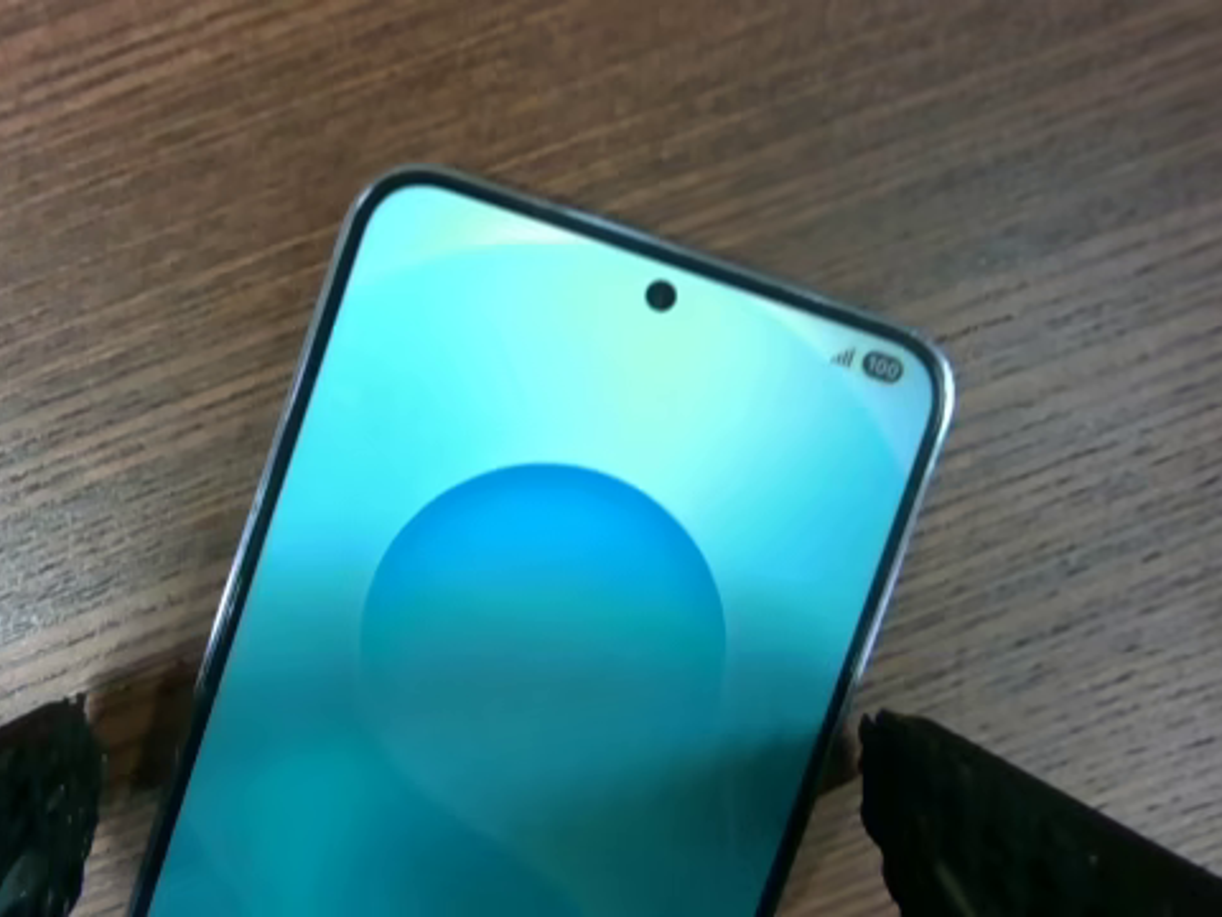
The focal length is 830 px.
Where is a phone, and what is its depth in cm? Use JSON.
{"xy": [612, 436], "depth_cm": 9.3}
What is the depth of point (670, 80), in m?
0.100
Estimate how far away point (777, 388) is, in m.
0.093
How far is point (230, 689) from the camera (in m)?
0.094
